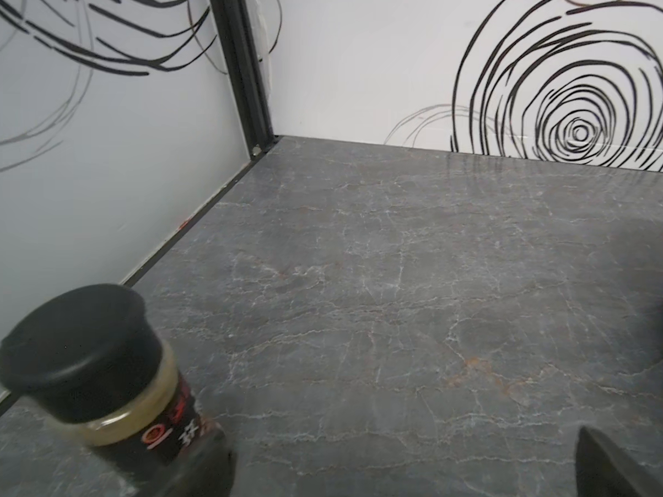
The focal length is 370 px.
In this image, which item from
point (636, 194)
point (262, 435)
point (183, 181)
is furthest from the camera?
point (183, 181)

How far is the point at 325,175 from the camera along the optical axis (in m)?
0.425

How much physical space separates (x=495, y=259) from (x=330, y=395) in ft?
0.549

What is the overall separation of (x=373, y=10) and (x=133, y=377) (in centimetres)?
44.1

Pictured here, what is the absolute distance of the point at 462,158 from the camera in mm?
425

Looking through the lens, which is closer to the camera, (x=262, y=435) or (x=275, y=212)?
(x=262, y=435)

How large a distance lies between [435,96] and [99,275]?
1.326ft

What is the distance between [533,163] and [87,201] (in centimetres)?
44.7

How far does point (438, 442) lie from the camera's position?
0.197 m

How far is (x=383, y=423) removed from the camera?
0.210 metres

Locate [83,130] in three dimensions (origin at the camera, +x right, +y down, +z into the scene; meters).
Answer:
(-0.200, -0.093, 0.353)

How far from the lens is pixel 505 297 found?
262 millimetres

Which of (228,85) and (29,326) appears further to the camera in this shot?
(228,85)

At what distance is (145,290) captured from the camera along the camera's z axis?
0.319 meters

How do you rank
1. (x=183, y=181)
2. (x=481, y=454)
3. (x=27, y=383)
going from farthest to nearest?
1. (x=183, y=181)
2. (x=481, y=454)
3. (x=27, y=383)

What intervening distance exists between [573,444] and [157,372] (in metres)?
0.203

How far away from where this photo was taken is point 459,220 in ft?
1.104

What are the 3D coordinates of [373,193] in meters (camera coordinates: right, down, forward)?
(0.046, -0.054, 0.387)

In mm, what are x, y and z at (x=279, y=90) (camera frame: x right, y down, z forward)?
(-69, -209, 540)

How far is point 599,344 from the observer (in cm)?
22.0

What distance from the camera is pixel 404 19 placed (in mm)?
428

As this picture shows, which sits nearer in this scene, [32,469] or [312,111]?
[32,469]

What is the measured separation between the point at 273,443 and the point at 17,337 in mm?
122
